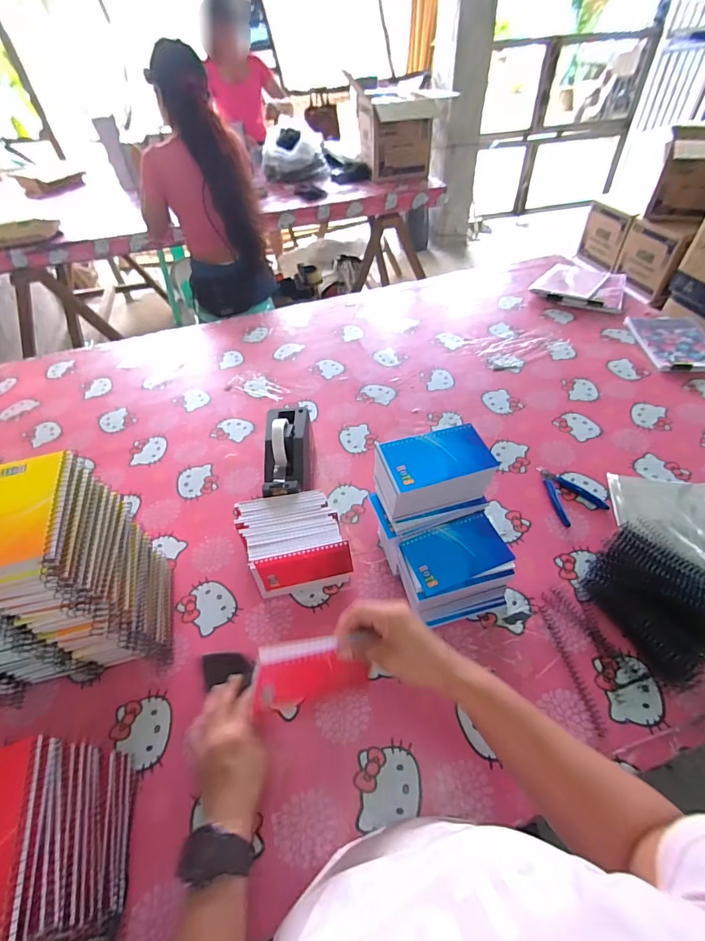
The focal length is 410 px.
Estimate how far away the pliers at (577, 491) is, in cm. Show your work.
Edges: (543, 470), (568, 528)
Actual size parallel to the image plane ≈ 10.8 cm
Size in the image = √((568 − 543)² + (528 − 470)²) = 63 px
Depth = focal length × actual size ÷ size in the image = 410 × 10.8 ÷ 63 = 70.3 cm
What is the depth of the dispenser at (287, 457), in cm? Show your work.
Edges: (289, 406), (286, 495)
Actual size parallel to the image plane ≈ 15.4 cm
Size in the image = √((289 − 286)² + (495 − 406)²) = 89 px
Depth = focal length × actual size ÷ size in the image = 410 × 15.4 ÷ 89 = 70.9 cm
